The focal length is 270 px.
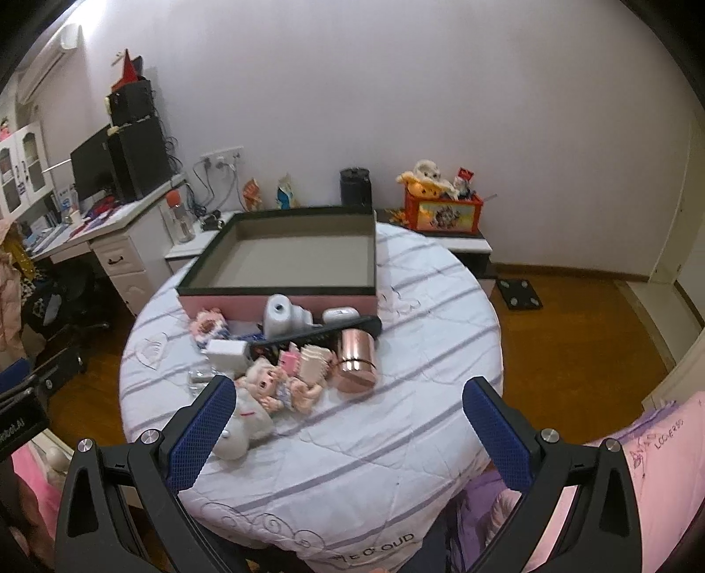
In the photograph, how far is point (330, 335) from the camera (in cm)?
29.4

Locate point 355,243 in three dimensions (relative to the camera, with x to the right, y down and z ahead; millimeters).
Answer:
(15, -106, 484)

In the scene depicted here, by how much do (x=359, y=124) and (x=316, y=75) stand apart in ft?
1.02

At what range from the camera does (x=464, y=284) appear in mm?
388

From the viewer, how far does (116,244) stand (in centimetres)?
82.9

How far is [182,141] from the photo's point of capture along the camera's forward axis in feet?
3.42

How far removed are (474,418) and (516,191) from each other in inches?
60.38

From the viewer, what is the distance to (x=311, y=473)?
21.0 cm

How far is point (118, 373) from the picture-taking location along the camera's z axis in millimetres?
1093

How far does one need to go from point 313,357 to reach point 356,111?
45.65 inches

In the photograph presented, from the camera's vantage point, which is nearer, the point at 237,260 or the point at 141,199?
the point at 237,260

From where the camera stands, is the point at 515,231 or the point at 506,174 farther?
the point at 515,231

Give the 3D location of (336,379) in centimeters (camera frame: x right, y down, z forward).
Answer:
(-1.1, 7.8, 26.5)

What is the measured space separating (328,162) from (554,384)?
1503 mm

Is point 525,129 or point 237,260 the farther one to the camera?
point 525,129

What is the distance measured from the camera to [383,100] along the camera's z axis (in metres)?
0.95

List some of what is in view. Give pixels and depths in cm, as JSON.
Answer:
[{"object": "copper cylinder", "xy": [356, 357], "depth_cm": 26.4}, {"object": "pink box", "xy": [228, 306], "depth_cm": 34.6}, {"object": "black comb", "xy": [317, 337], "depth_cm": 29.2}, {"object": "doll", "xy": [275, 384], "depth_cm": 25.4}, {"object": "white charger", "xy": [227, 351], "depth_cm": 28.2}, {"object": "round worktop", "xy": [397, 441], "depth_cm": 23.1}]

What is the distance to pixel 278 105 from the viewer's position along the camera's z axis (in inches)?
38.15
